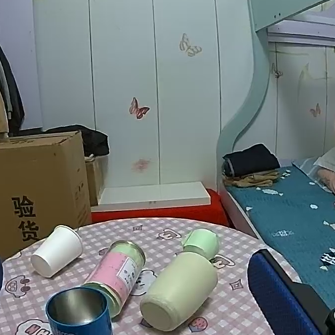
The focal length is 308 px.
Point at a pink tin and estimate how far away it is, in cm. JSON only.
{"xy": [117, 275], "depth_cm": 41.8}
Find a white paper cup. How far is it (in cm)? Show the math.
Position in the image: (55, 256)
Edge pixels: (44, 240), (70, 263)
Size in the image = sqrt((70 - 44)^2 + (263 - 240)^2) = 35 px
Physical size ≈ 6.4 cm
Depth = focal length * physical size / size in the image = 308 * 6.4 / 35 = 56.3 cm
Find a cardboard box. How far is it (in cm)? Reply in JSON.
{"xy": [36, 185], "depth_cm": 125.1}
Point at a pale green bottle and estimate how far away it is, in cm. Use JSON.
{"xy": [181, 282], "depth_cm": 37.5}
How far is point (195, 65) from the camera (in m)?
1.768
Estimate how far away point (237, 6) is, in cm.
164.8
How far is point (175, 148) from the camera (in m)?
1.905
